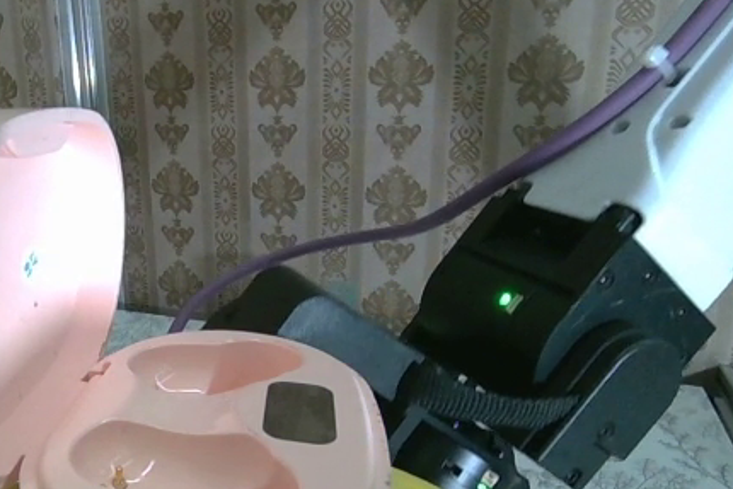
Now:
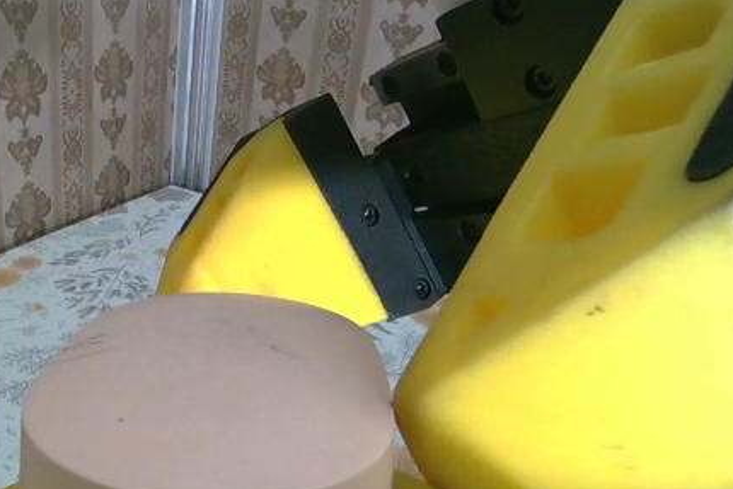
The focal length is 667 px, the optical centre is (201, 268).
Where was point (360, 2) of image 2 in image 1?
[236, 110]
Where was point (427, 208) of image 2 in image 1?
moved
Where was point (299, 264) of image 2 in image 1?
hidden
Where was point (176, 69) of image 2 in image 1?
hidden
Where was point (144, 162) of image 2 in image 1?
hidden
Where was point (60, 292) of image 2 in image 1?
out of view
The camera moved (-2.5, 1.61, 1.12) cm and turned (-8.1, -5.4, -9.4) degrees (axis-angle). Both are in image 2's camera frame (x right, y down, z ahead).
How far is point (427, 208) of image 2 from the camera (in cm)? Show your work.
Same point in image 1: it moved, so can't triangulate
Depth by eye ≈ 17.1 cm
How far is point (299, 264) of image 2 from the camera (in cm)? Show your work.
Same point in image 1: hidden, so can't triangulate
Depth by eye ≈ 15.9 cm
